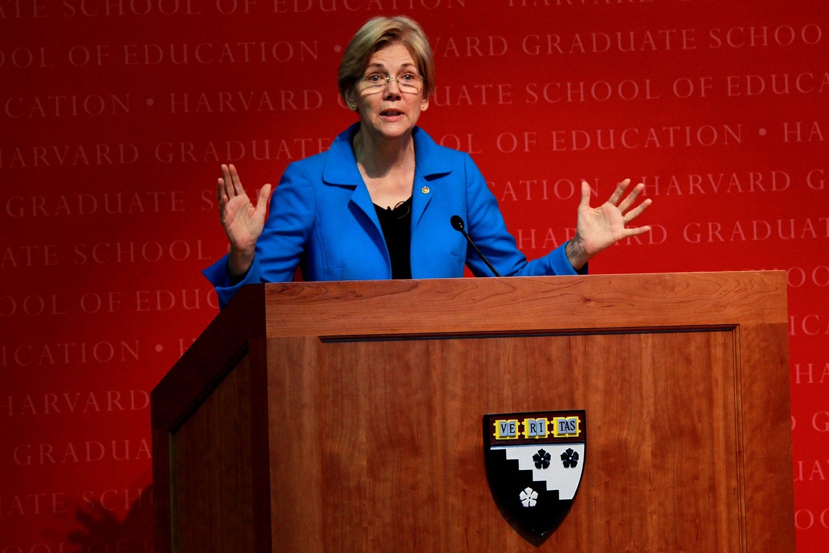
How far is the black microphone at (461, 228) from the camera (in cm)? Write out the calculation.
Edges: (453, 215), (495, 276)
Physical size across the view ≈ 12.9 cm
Size in the image = sqrt((495 - 453)^2 + (276 - 215)^2) = 74 px
Focal length ≈ 6580 px
Depth = focal length * physical size / size in the image = 6580 * 12.9 / 74 = 1147.1 cm
